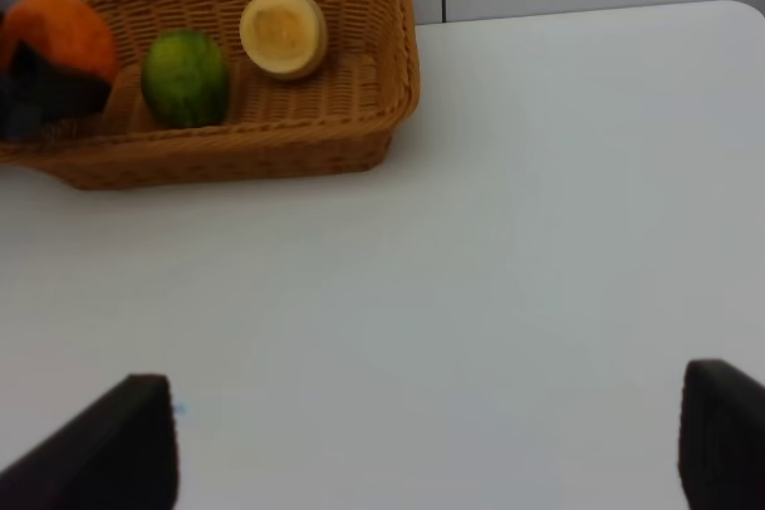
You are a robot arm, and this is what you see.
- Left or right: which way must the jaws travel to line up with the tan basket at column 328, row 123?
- left
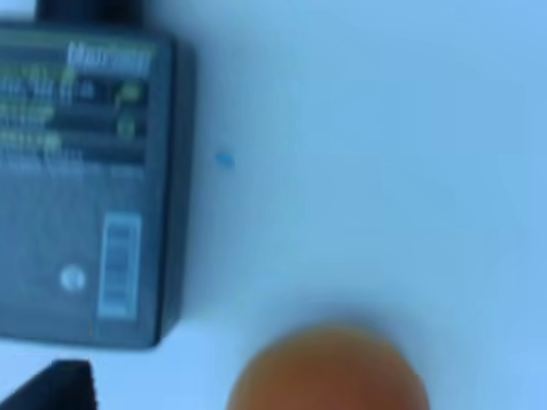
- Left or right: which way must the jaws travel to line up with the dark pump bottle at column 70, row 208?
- left
